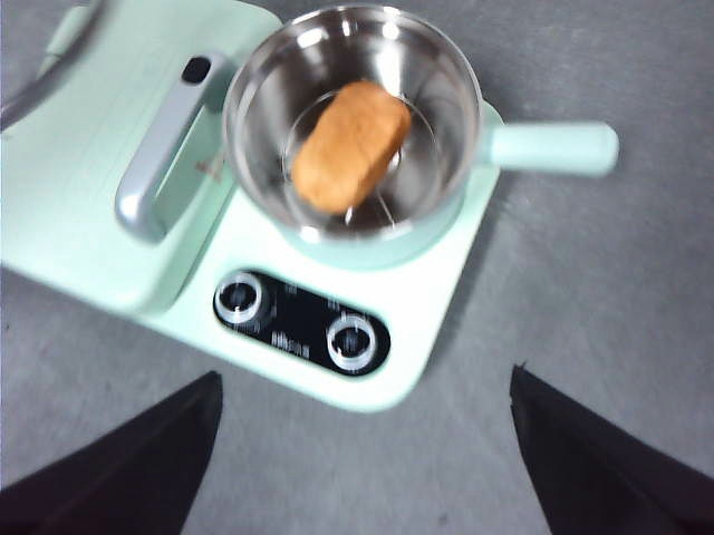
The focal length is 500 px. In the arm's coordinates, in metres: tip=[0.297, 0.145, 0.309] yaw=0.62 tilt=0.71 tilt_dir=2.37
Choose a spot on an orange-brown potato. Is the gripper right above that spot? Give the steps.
Orange-brown potato: pixel (348, 146)
Going straight down, the gripper lands at: (416, 419)
Error right in the image ≈ -0.032 m
Error up in the image ≈ 0.150 m
Image right, in the arm's axes = (cos(yaw), sin(yaw)) = (cos(0.62), sin(0.62)) = (0.814, 0.581)
Image up, in the arm's axes = (-sin(yaw), cos(yaw)) = (-0.581, 0.814)
Move = error right × image right + error up × image up = -0.032 × (0.814, 0.581) + 0.150 × (-0.581, 0.814) = (-0.113, 0.104) m
New position = tip + move = (0.297, 0.145) + (-0.113, 0.104) = (0.184, 0.249) m
Distance to move = √((-0.113)² + 0.104²) = 0.154 m
Lined up (within 0.02 m)? 0.154 ≥ 0.02, so no
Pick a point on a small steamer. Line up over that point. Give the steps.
Small steamer: pixel (254, 84)
Going straight down, the gripper lands at: (416, 419)
Error right in the image ≈ -0.087 m
Error up in the image ≈ 0.188 m
Image right, in the arm's axes = (cos(yaw), sin(yaw)) = (cos(0.62), sin(0.62)) = (0.814, 0.581)
Image up, in the arm's axes = (-sin(yaw), cos(yaw)) = (-0.581, 0.814)
Move = error right × image right + error up × image up = -0.087 × (0.814, 0.581) + 0.188 × (-0.581, 0.814) = (-0.180, 0.102) m
New position = tip + move = (0.297, 0.145) + (-0.180, 0.102) = (0.117, 0.247) m
Distance to move = √((-0.180)² + 0.102²) = 0.207 m
Lined up to begin with (within 0.02 m)? 0.207 ≥ 0.02, so no
